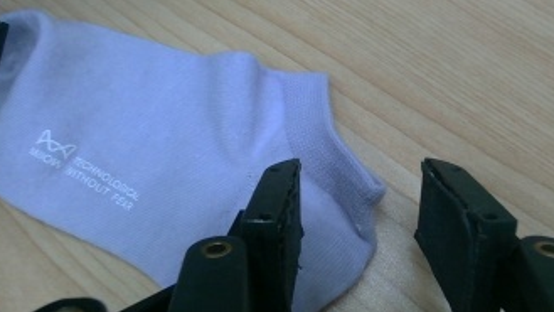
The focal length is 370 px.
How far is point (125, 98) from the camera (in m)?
0.14
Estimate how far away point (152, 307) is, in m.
0.06
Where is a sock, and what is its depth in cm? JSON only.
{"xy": [133, 130], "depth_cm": 13.7}
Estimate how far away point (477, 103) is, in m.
0.14
